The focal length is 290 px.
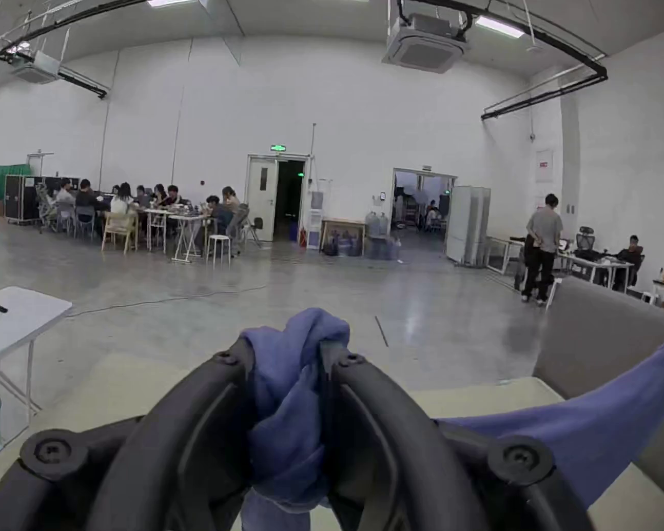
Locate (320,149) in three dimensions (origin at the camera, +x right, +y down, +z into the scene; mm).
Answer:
(-221, -2726, 6497)

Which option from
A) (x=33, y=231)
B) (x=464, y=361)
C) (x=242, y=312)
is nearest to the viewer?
(x=464, y=361)

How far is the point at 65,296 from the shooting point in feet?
7.205

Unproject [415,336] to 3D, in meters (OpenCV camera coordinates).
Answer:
(0.849, 0.724, 2.853)

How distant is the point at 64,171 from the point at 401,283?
949.2 cm

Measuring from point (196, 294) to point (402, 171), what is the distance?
559.7 cm

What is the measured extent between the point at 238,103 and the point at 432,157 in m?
5.014

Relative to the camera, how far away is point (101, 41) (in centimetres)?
449.5

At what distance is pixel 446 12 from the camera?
4.094 metres

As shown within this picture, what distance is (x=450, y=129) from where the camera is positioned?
260.00 inches

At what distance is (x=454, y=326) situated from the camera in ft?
10.342

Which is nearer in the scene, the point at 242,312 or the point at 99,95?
the point at 242,312

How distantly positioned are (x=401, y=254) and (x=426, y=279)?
2199 millimetres

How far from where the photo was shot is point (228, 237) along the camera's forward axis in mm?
4529

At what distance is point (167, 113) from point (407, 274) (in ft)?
22.530

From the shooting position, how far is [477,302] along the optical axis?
13.060ft

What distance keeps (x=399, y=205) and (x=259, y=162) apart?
3.779 meters

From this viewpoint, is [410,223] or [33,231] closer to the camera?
[33,231]

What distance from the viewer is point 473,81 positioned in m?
6.312

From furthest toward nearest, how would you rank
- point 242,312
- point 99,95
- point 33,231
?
point 99,95 > point 33,231 > point 242,312

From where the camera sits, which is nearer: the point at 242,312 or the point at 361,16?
the point at 242,312

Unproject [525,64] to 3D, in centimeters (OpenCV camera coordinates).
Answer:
(553.2, -503.7, 552.5)

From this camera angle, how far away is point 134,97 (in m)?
5.635
